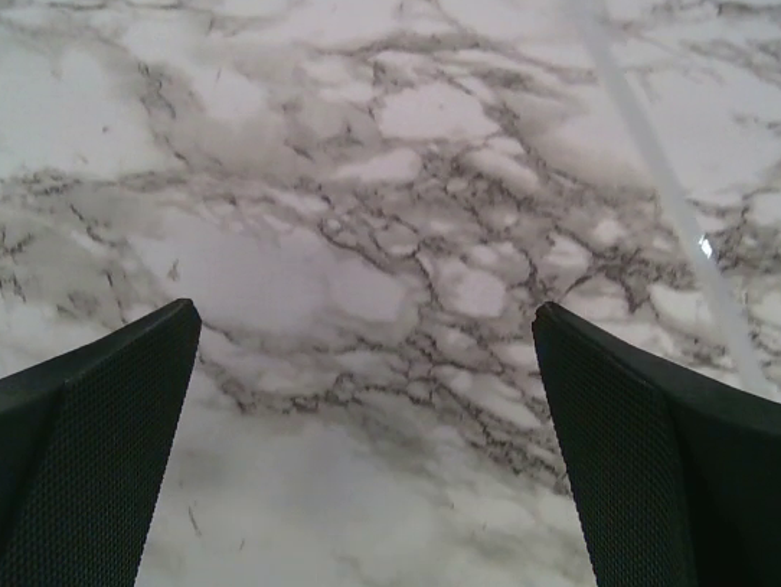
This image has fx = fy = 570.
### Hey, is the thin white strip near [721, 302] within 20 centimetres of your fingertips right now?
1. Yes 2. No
1. Yes

